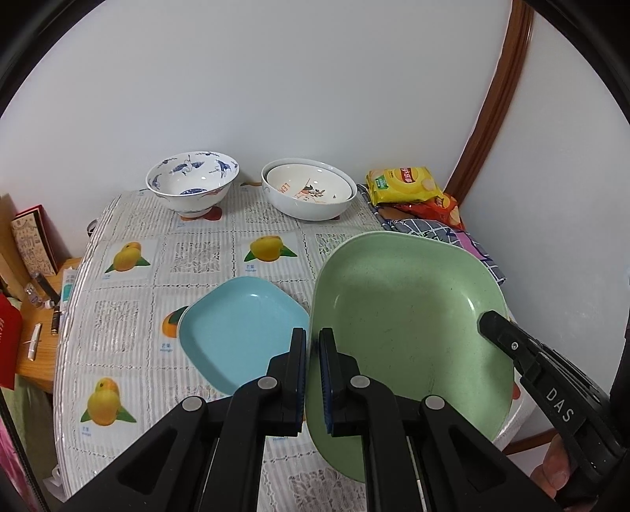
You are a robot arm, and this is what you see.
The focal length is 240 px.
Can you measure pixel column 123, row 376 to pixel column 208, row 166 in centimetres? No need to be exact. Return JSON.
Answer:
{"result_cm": 42}
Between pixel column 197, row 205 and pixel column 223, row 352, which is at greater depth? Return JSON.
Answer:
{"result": "pixel column 197, row 205"}
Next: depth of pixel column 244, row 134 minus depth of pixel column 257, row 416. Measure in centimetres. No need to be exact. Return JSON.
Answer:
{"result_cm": 38}
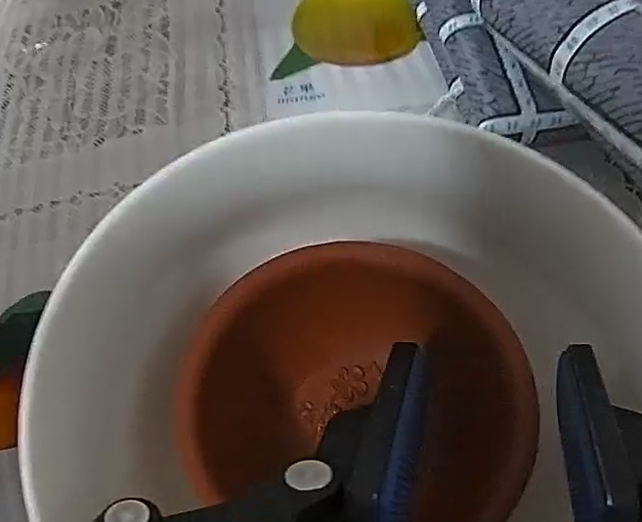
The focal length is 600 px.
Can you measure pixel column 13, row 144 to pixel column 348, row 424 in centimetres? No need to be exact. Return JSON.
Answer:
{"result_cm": 18}
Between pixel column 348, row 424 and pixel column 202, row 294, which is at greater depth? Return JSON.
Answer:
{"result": "pixel column 202, row 294"}
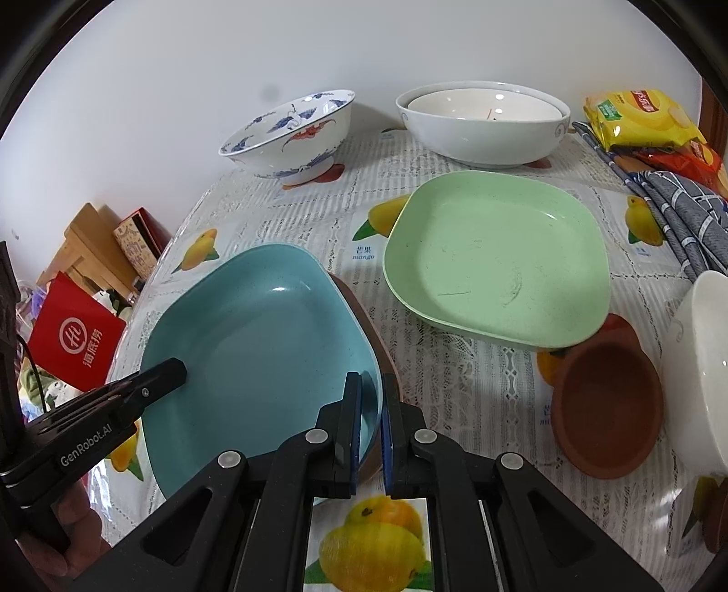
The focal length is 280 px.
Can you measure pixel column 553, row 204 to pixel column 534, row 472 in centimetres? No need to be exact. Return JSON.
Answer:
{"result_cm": 20}
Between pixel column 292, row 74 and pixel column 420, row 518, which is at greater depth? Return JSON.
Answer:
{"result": "pixel column 292, row 74"}
